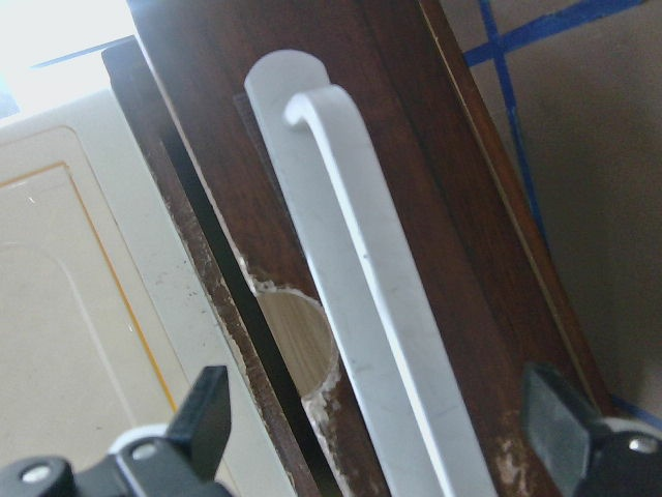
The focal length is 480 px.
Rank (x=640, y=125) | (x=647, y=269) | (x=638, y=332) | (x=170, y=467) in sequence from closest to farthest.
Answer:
(x=170, y=467)
(x=640, y=125)
(x=647, y=269)
(x=638, y=332)

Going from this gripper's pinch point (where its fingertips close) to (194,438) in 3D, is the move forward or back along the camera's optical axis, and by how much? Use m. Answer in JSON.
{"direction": "back", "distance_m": 0.050}

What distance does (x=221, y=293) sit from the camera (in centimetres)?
26.8

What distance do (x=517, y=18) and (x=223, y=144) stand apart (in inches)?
6.84

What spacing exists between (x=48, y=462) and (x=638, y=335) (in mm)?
292

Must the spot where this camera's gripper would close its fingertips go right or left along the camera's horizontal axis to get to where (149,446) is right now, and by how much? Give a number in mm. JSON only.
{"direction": "left", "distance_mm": 50}

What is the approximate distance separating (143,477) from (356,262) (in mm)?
91

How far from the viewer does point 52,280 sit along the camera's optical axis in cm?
25.9

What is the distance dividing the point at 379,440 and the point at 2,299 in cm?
21.3

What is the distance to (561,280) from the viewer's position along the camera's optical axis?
316 millimetres

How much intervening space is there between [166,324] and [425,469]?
167 millimetres

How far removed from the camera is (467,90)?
1.011 ft

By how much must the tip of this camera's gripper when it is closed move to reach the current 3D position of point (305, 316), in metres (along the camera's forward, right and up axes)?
(0.037, -0.025, 0.010)

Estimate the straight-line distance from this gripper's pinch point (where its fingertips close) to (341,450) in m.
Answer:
0.047

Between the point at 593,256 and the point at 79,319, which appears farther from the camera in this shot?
the point at 593,256

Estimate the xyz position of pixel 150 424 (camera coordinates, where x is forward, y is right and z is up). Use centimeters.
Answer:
(26.3, -10.3, -9.6)

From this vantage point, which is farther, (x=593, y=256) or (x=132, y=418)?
(x=593, y=256)

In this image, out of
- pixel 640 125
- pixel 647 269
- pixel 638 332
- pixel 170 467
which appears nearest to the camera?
pixel 170 467

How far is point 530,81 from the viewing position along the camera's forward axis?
26.9 centimetres

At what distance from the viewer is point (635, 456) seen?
9.2 centimetres

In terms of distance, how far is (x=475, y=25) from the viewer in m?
0.290

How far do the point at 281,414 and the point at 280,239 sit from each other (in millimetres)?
117

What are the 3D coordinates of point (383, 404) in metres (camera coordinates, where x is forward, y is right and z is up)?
(0.160, 0.014, -0.052)

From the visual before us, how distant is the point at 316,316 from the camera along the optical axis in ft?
0.647

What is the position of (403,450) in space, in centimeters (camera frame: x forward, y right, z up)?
(16.1, 2.1, -6.8)

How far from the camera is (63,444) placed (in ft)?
0.840

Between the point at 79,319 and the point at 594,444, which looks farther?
the point at 79,319
